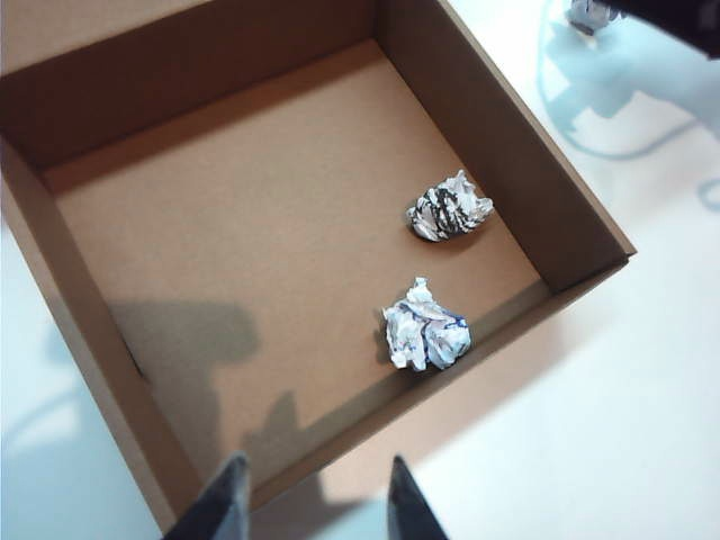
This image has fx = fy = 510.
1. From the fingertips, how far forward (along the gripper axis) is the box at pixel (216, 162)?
Roughly 19.5 cm.
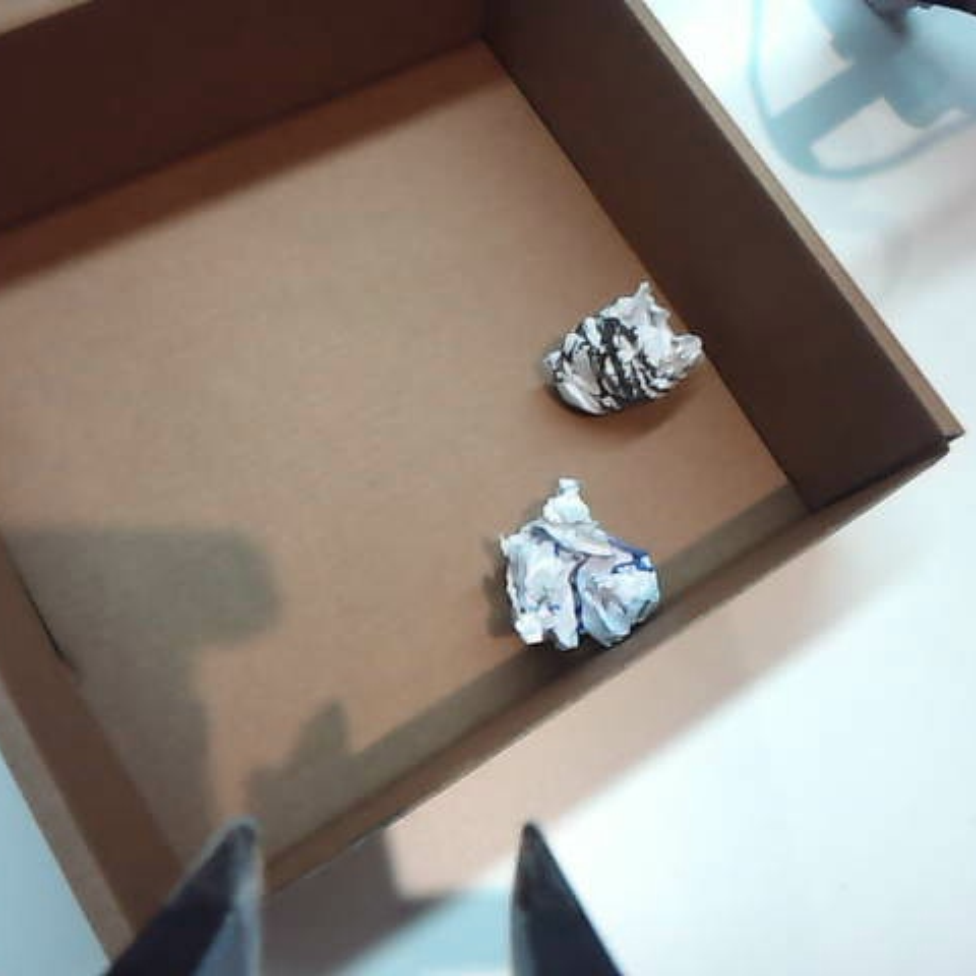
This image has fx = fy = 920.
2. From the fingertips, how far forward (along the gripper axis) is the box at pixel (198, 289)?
Roughly 19.1 cm.
